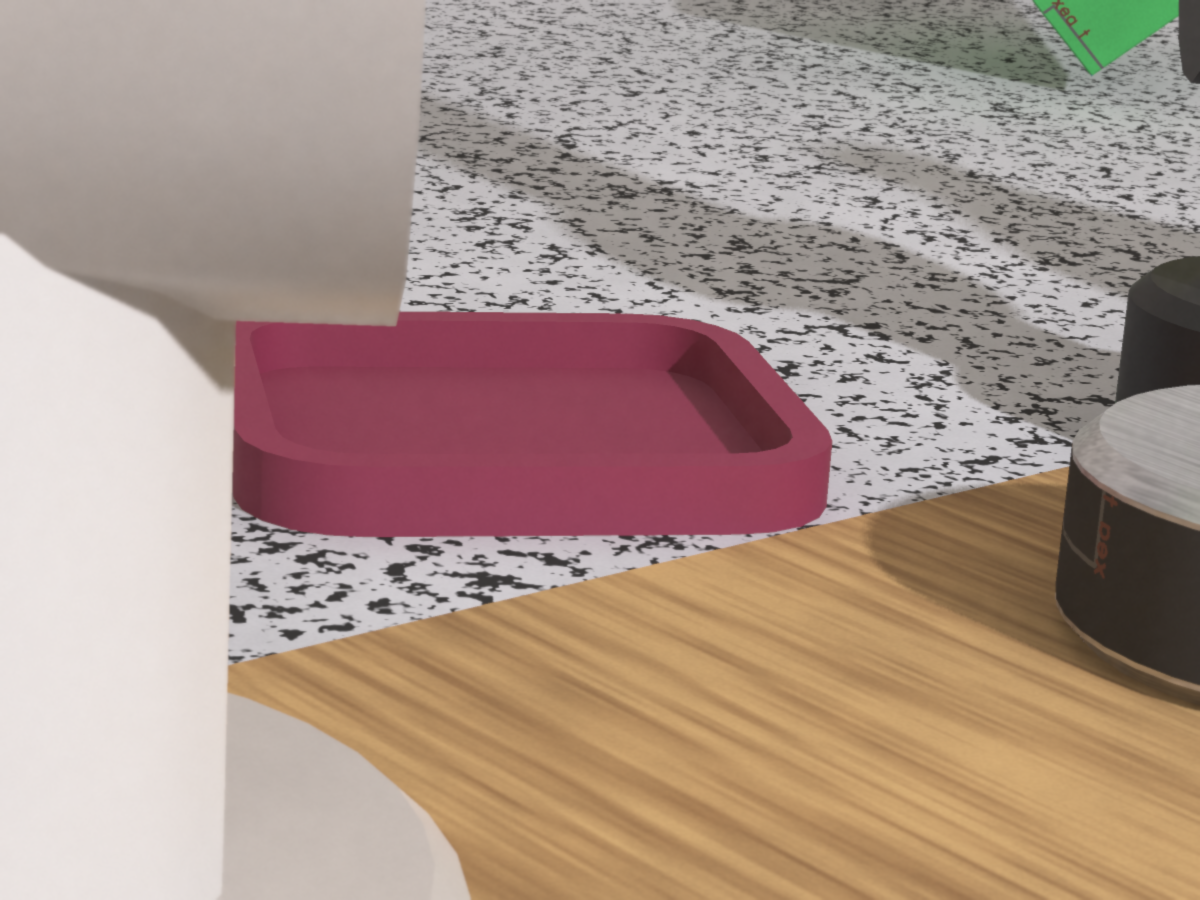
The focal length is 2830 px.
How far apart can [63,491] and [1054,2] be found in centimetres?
76.4

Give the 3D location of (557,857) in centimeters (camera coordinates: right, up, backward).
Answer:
(-0.6, -5.5, -38.6)

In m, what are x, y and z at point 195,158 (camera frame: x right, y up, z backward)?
(-0.034, 0.024, -0.237)

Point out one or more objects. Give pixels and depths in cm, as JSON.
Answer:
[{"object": "tray", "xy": [520, 410], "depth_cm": 57.6}]

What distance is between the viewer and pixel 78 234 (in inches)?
9.63

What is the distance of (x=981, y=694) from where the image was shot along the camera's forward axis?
452mm

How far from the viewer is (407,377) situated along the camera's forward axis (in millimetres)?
594

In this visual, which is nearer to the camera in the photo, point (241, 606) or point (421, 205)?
point (241, 606)

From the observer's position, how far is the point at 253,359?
1.846ft

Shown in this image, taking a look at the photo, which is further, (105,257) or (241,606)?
(241,606)

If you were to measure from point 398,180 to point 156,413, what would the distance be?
3.7 cm

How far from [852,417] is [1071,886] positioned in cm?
22.0

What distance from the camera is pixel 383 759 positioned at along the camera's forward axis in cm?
41.3

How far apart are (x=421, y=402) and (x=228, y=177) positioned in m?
0.338

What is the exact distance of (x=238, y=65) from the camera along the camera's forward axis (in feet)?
0.756

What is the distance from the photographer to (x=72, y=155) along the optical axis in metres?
0.236

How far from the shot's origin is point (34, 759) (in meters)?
0.261

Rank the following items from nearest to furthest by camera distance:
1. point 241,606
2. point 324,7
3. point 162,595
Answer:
point 324,7 < point 162,595 < point 241,606
